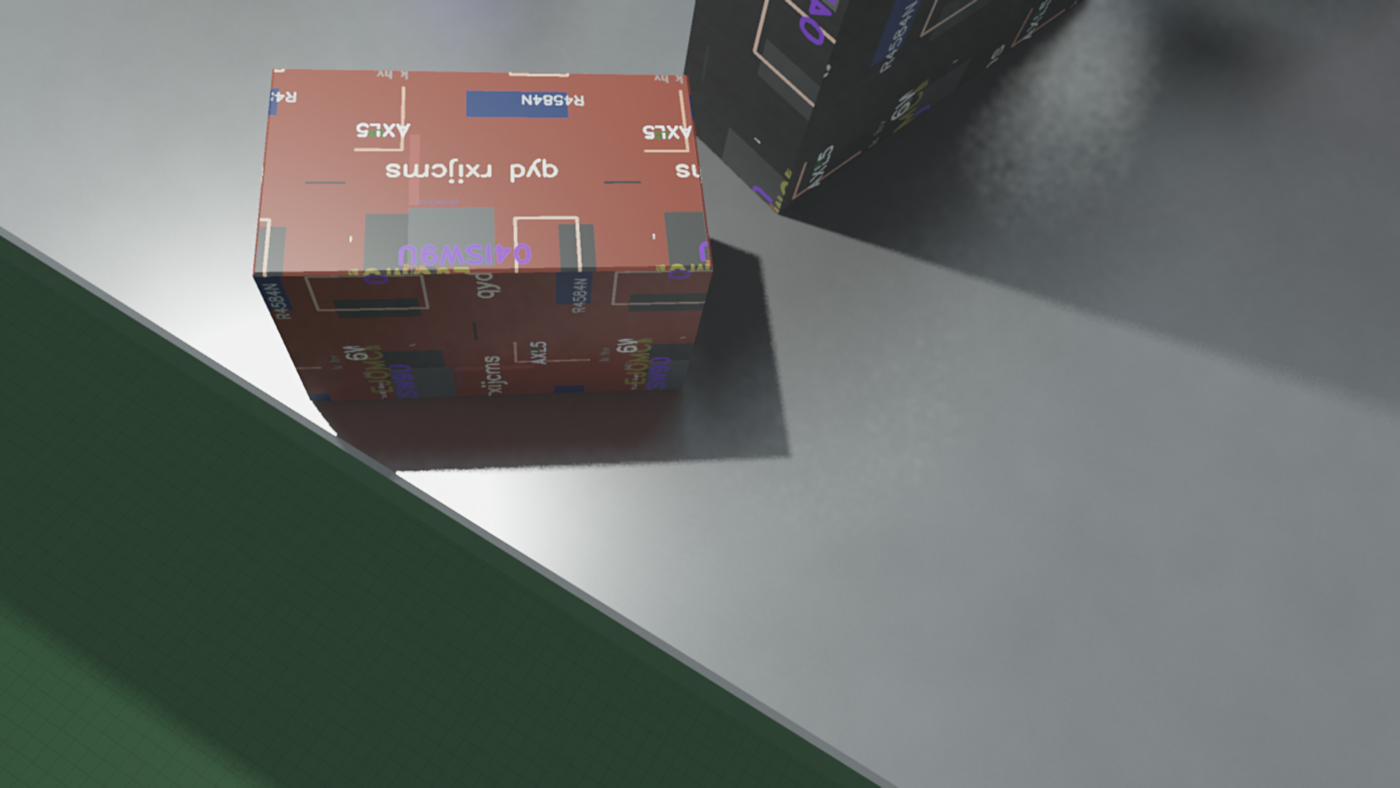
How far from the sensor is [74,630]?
1.122 m

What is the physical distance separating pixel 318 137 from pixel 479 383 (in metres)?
0.085

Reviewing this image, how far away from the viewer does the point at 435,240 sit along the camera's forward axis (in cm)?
26.4

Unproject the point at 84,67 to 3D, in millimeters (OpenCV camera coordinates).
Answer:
(-214, -114, 360)

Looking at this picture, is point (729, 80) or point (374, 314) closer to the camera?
point (374, 314)

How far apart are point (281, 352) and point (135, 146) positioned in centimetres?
9.6

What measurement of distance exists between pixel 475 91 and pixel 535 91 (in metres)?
0.016

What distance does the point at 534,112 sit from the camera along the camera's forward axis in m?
0.287

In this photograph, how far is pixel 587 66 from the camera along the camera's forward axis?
1.283ft

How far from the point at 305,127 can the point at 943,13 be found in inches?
8.02

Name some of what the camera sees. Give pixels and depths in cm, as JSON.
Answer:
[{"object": "box", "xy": [481, 232], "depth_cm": 26.7}]

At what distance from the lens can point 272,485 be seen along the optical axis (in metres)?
1.222

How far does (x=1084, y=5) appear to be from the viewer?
0.443 meters

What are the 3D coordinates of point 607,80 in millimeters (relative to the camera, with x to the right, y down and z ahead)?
(-26, -89, 295)

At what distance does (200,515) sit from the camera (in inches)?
47.06

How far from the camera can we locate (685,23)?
407 mm

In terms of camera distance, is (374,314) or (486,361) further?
(486,361)

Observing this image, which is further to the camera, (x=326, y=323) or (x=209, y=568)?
(x=209, y=568)
